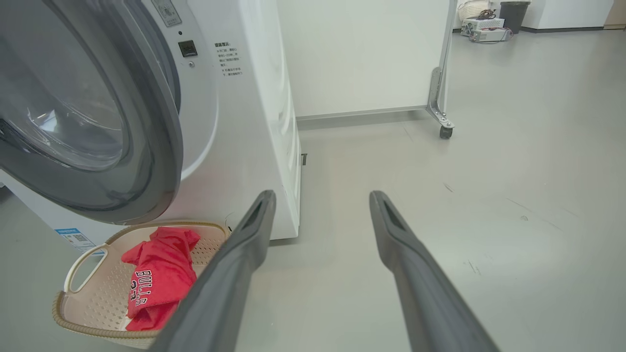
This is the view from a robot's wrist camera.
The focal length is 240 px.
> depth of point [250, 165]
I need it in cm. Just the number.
44.3
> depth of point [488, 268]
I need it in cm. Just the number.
50.3
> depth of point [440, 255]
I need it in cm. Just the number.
53.9
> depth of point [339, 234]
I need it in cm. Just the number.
62.1
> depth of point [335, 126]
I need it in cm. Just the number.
111.6
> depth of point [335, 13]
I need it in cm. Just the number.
80.3
